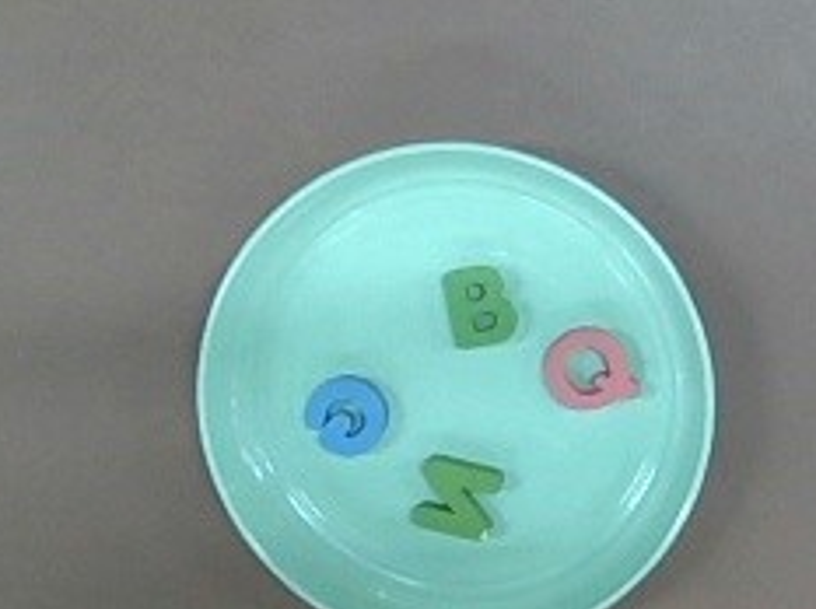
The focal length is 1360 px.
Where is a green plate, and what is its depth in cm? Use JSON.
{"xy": [457, 379], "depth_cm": 54.0}
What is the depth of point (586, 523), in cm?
54.9
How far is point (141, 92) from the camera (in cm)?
52.3
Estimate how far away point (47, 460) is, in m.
0.556
